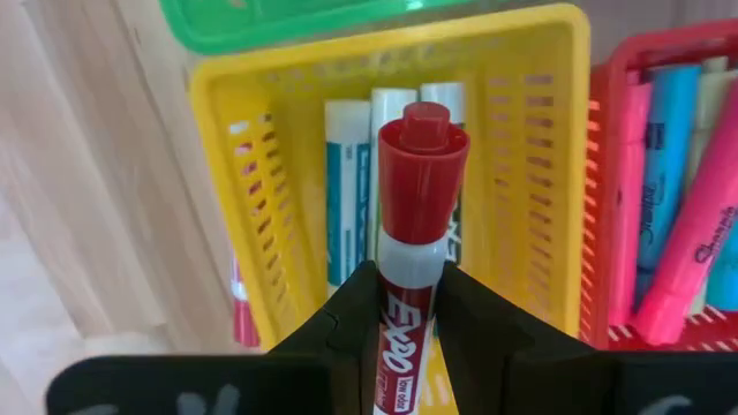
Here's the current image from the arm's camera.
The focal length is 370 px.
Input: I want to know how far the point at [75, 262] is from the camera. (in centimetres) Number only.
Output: 17.3
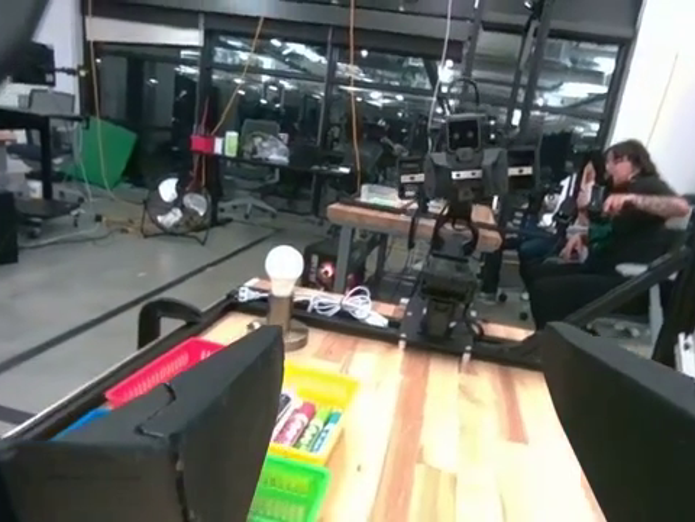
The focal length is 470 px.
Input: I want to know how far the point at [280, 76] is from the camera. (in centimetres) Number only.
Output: 446.9
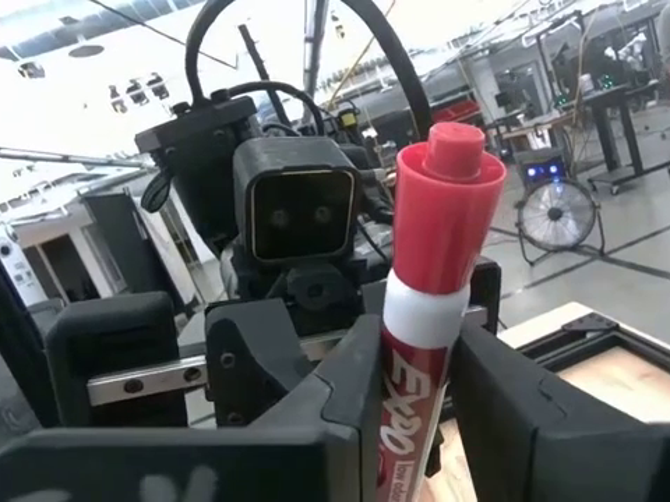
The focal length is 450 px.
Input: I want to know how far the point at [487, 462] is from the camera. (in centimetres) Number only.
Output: 7.5
